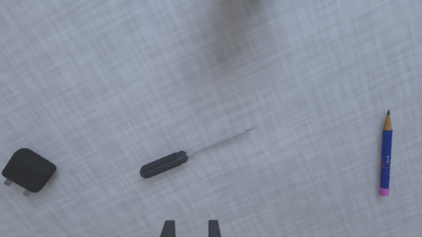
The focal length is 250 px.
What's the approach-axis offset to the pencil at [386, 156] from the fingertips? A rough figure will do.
Approx. 5 in.
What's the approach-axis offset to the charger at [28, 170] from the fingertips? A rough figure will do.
Approx. 4 in.
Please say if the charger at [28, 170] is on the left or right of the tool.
Left.
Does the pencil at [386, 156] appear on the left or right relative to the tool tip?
Right.
